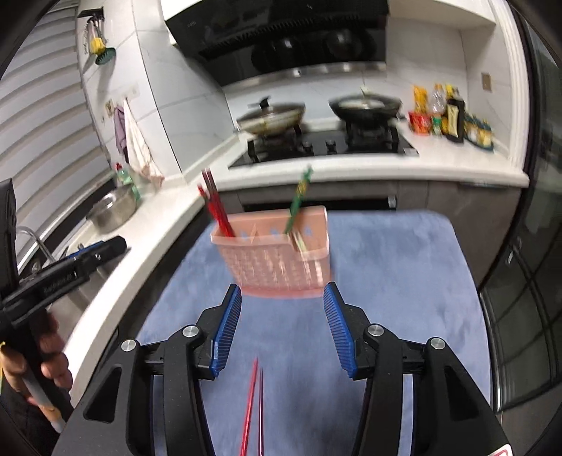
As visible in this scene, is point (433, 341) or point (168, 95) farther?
point (168, 95)

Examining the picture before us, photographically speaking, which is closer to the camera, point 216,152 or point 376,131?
point 376,131

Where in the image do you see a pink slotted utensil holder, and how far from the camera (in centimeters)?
(278, 267), 34.9 centimeters

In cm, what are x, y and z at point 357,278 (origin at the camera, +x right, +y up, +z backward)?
(14.3, -8.2, -39.5)

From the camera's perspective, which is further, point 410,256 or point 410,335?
point 410,256

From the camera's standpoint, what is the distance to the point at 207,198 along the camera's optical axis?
35.7 cm

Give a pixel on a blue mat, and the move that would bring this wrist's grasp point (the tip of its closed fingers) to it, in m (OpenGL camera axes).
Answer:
(386, 263), offset (0.210, -0.019, -0.274)

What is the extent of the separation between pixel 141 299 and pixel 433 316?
26.35 inches

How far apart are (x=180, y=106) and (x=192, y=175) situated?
327mm

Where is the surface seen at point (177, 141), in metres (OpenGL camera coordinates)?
(-0.433, 0.389, -0.765)

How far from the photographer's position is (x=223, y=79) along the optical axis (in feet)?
2.998

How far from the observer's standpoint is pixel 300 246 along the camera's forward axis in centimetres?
37.5

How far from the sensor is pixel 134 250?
54.1 centimetres

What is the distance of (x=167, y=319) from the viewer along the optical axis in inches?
16.15

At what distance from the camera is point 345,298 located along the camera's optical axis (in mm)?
370

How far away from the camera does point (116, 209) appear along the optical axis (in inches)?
26.30

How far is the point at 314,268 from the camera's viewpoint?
13.61 inches

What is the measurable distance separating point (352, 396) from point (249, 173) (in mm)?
733

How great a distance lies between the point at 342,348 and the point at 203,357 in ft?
0.176
